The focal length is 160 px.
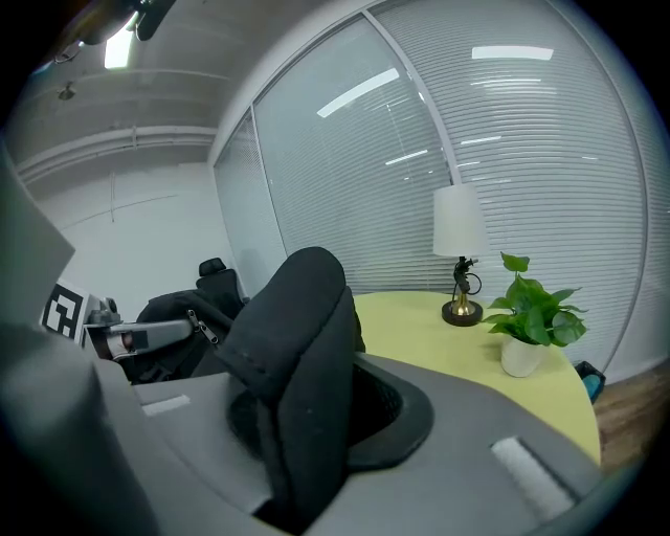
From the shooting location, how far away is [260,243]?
133.0cm

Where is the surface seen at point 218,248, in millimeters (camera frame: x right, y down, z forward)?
(-1485, -265, 1737)

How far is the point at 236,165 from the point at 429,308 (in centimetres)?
189.9

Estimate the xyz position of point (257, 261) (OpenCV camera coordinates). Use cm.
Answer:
(-76.7, -8.1, 145.9)

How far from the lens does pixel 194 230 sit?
1.53m

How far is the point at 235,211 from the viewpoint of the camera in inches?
57.63

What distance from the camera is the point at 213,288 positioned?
162.7 cm

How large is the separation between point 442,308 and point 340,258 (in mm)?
573

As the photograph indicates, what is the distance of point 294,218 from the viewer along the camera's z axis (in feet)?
3.27

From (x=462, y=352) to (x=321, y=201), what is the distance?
883mm

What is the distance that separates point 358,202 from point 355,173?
0.14 meters

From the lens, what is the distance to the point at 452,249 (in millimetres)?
338

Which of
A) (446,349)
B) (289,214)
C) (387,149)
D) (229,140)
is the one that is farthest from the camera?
(229,140)

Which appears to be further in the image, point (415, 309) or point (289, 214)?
point (289, 214)

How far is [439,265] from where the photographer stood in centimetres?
60.5

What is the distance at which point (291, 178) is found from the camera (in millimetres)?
912

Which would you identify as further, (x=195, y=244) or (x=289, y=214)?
(x=195, y=244)

